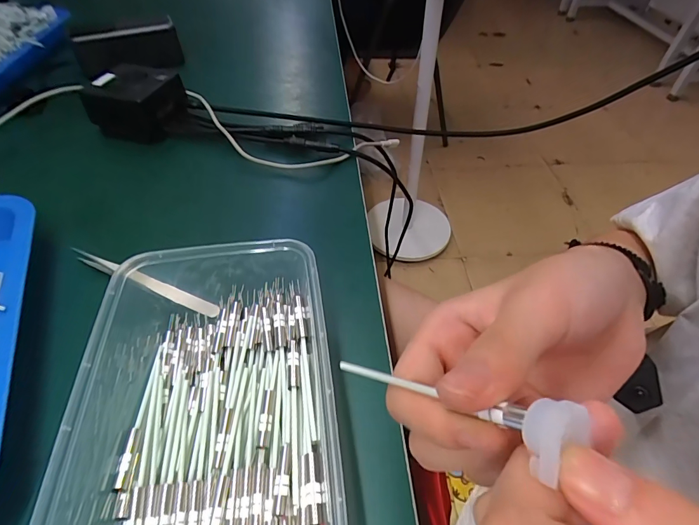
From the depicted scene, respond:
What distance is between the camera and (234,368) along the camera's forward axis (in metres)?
0.225

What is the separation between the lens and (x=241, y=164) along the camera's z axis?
0.387 metres

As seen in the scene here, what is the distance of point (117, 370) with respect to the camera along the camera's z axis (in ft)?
0.788

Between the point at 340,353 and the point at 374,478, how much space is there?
76 mm

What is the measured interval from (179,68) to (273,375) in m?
0.534

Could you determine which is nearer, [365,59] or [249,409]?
[249,409]

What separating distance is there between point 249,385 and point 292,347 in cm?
3.2

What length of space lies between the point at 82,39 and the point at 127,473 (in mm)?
539

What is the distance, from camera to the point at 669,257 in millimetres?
266

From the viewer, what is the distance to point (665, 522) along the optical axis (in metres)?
0.079

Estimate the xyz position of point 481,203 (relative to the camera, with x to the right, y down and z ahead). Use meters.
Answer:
(0.531, -0.236, 1.567)

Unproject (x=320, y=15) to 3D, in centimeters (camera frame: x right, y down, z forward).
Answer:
(-4.8, -40.5, 64.0)

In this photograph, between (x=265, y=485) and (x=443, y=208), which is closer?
(x=265, y=485)

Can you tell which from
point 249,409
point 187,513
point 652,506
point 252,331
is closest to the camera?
point 652,506

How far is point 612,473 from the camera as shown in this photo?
0.088 m

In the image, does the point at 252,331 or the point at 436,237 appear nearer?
the point at 252,331

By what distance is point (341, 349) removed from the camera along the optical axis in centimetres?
26.0

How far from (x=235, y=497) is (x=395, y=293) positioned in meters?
0.441

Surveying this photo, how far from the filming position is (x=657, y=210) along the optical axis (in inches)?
11.20

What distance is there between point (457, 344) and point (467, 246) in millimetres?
1274

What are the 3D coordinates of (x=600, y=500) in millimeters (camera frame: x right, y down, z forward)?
(54, 51, 84)

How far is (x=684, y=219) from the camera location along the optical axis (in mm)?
251

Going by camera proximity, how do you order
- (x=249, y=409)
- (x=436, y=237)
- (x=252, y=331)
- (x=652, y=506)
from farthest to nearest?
(x=436, y=237)
(x=252, y=331)
(x=249, y=409)
(x=652, y=506)
